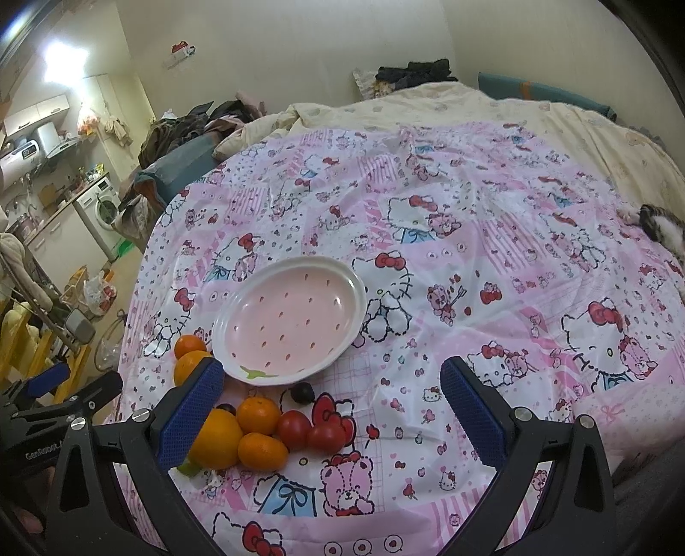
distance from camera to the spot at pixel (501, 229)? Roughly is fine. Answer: About 32 cm
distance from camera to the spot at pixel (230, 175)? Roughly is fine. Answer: About 64 cm
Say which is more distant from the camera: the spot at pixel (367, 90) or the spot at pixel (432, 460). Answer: The spot at pixel (367, 90)
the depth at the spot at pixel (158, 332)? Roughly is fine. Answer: About 34 cm
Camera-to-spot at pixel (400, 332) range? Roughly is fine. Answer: About 27 cm
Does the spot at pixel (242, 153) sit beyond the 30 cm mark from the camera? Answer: Yes
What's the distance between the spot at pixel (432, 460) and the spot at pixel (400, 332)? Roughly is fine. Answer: About 14 cm
